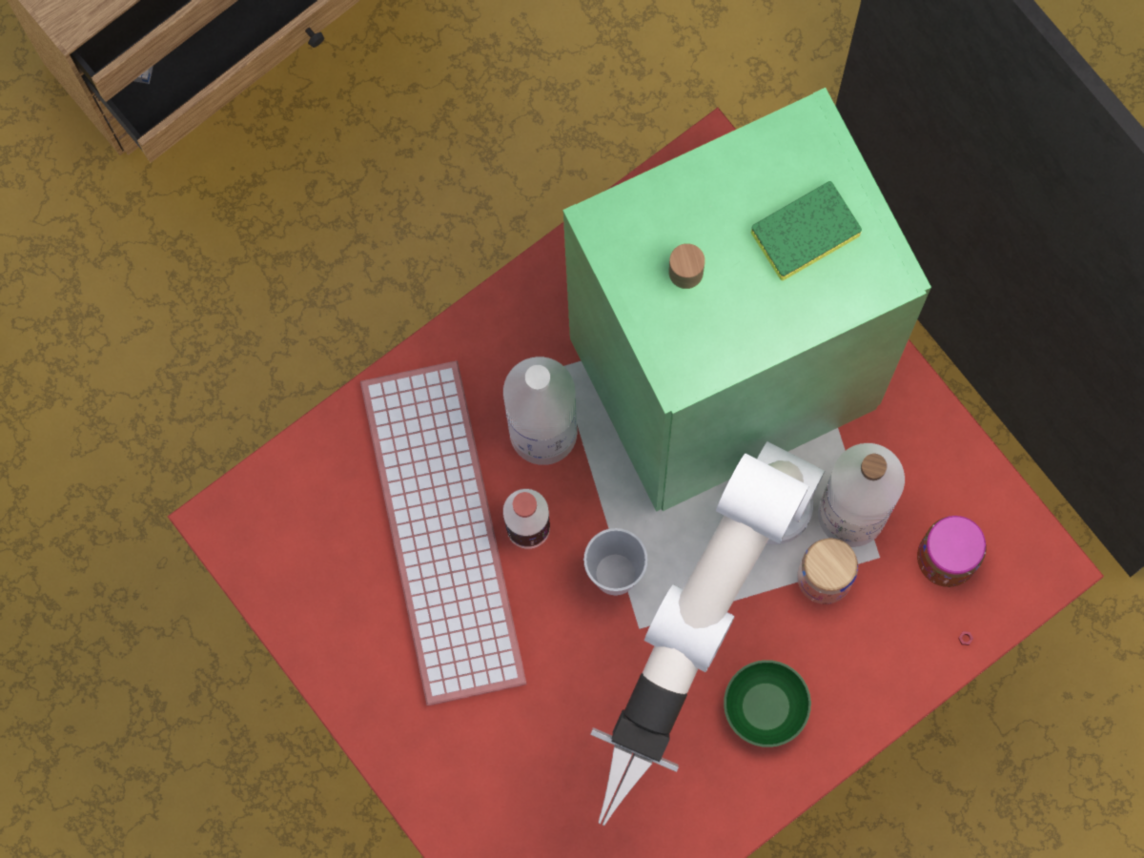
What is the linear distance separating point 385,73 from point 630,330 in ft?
5.86

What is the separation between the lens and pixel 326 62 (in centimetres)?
474.4

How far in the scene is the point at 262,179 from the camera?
4702mm

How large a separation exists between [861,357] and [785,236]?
0.813 ft

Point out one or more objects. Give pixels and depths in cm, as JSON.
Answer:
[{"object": "bottle", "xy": [541, 410], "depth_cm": 338.2}, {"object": "cylinder", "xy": [686, 266], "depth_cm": 303.0}]

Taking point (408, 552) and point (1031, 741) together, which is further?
point (1031, 741)

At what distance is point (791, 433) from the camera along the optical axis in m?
3.51

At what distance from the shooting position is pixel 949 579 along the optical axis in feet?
11.57

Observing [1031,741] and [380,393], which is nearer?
[380,393]

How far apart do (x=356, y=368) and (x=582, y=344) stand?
113.6 cm

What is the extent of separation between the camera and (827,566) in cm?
349.1

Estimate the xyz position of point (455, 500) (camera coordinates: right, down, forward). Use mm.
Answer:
(-151, 93, 3607)

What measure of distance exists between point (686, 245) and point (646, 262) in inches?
2.58

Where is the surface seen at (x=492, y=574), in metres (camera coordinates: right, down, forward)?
(-0.102, 0.187, 3.586)

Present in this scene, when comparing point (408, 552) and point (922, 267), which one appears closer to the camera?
point (408, 552)

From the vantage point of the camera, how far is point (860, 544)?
3592 mm

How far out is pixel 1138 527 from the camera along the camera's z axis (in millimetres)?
4310

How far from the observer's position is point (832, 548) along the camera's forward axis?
3.50m
